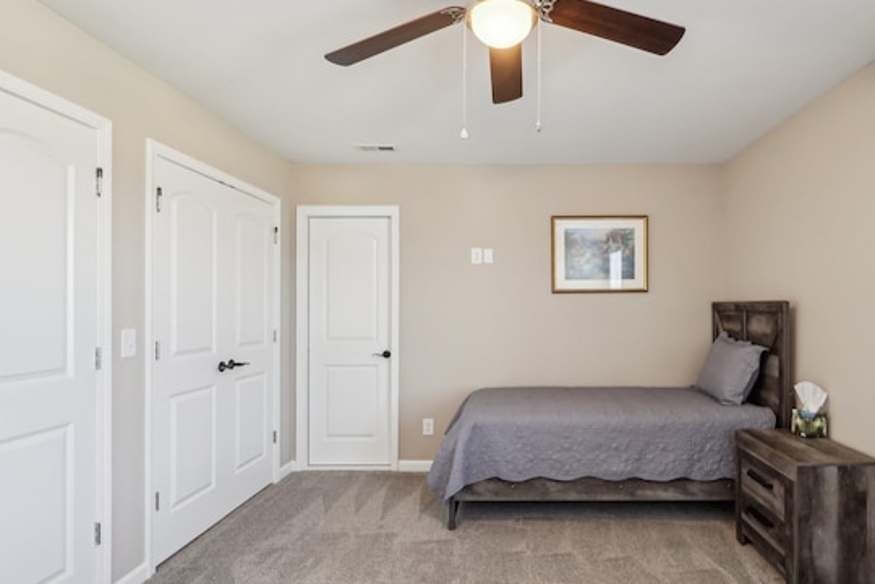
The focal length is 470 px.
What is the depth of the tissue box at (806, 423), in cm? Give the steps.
Edges: (790, 423), (827, 423)
Actual size: about 18.9 cm
Apparent size = 827 - 790 = 37 px
Depth = focal length * actual size / apparent size = 470 * 18.9 / 37 = 240.1 cm
